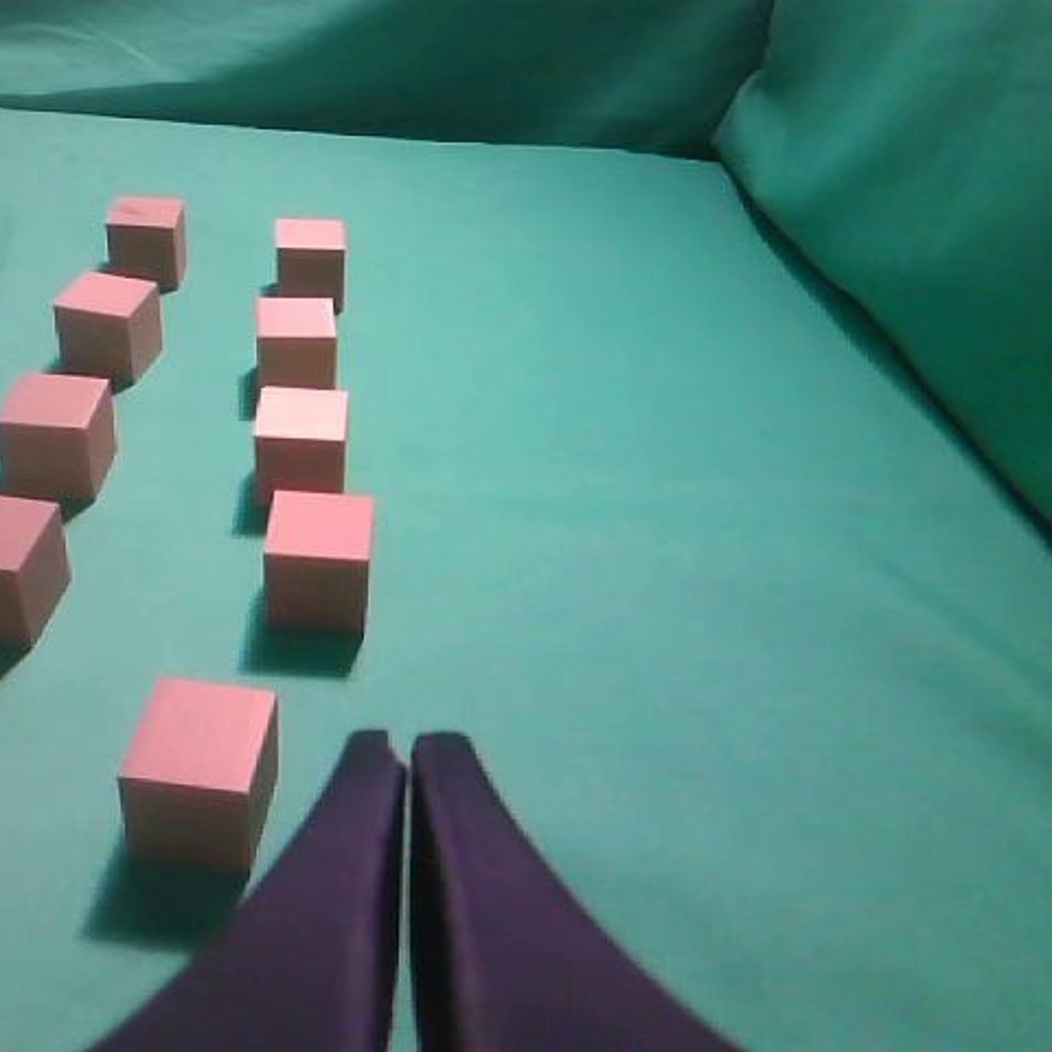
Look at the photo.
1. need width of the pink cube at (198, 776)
3 cm
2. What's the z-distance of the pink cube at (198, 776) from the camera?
23 cm
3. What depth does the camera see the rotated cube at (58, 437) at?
34 cm
